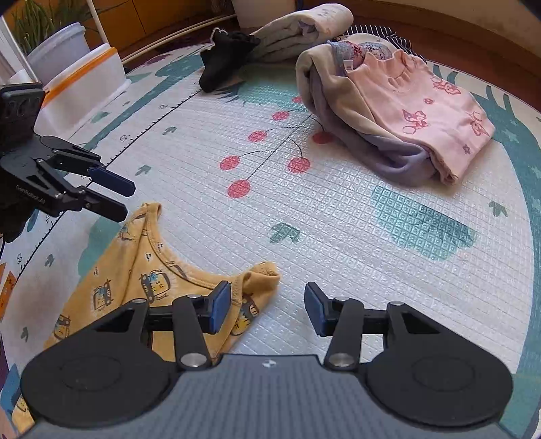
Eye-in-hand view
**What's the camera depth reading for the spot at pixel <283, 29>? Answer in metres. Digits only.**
0.355

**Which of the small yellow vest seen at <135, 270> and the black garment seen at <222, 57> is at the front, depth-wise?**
small yellow vest

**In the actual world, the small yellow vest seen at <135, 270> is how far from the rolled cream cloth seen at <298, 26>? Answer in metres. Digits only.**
0.449

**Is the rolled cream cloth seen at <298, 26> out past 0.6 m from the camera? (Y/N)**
N

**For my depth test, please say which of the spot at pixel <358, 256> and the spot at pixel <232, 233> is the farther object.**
spot at pixel <232, 233>

